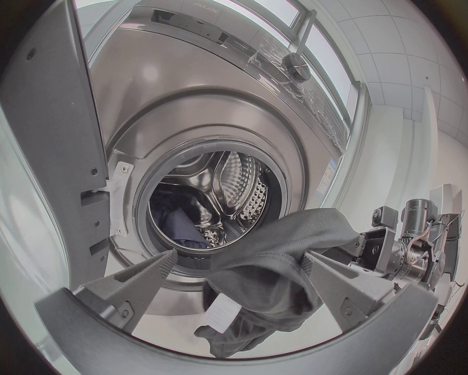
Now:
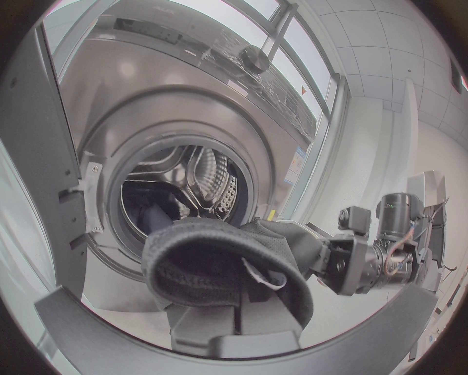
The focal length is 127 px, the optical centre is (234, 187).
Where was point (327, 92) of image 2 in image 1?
[349, 100]
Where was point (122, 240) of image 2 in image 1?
[147, 246]
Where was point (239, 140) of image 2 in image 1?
[278, 149]
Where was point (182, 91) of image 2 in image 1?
[226, 94]
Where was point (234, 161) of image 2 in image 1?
[273, 170]
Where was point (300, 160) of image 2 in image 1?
[331, 171]
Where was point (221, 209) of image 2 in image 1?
[243, 216]
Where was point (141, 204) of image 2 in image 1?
[163, 206]
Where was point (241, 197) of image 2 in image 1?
[271, 208]
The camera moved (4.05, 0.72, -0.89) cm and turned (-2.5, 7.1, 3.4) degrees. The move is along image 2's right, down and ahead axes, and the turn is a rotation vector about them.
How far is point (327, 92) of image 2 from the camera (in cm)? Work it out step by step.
Match in image 1: (349, 100)
Lens distortion: too large to triangulate
Depth ≈ 157.9 cm
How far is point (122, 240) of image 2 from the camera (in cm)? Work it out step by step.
Match in image 1: (147, 246)
Lens distortion: too large to triangulate
Depth ≈ 18.5 cm
